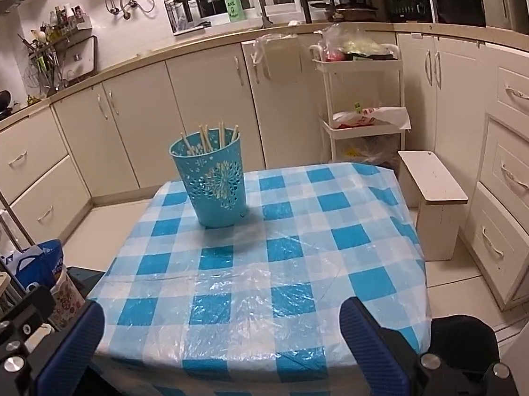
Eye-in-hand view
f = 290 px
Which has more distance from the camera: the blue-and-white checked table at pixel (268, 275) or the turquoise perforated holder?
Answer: turquoise perforated holder
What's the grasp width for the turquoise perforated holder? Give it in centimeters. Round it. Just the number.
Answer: 11
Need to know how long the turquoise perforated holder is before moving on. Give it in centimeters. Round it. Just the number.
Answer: 21
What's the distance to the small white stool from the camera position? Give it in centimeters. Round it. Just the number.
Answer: 70
